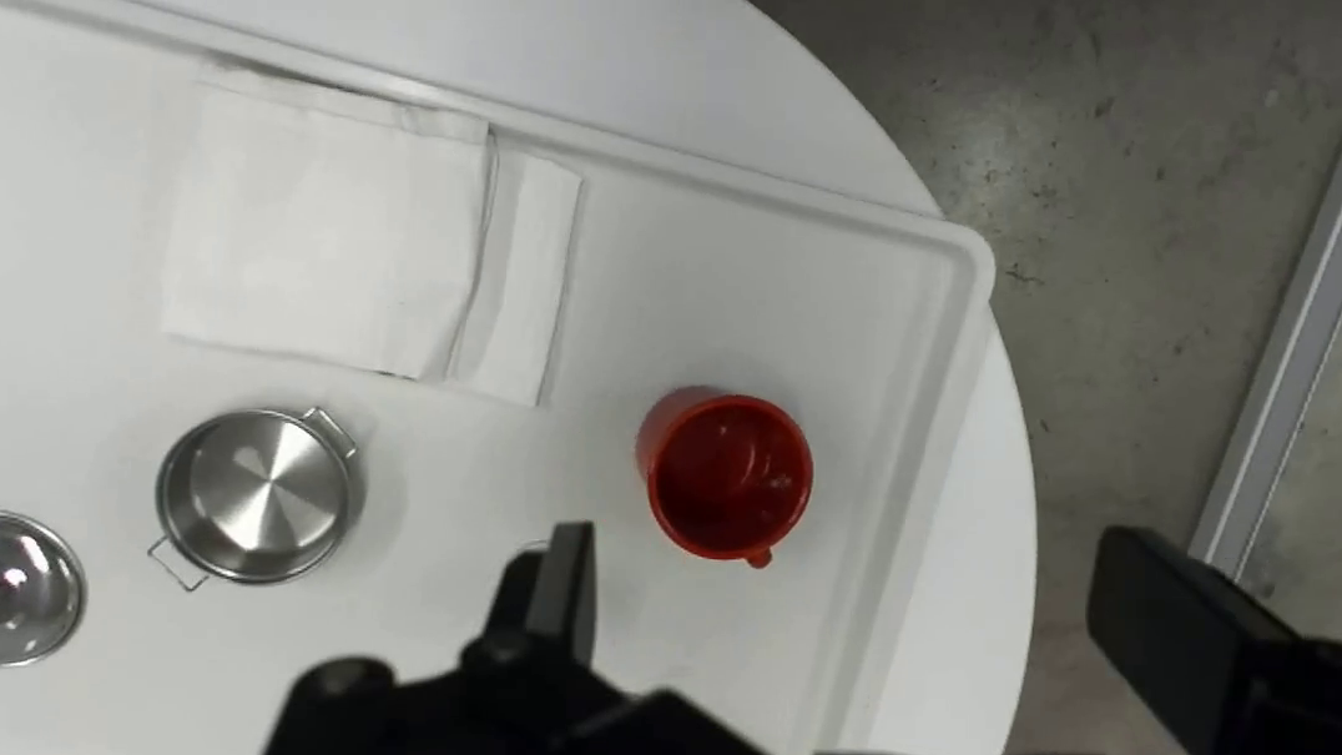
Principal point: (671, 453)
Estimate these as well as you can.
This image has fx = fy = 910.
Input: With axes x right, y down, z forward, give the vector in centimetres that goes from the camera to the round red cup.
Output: 3.3, 0.0, 56.2
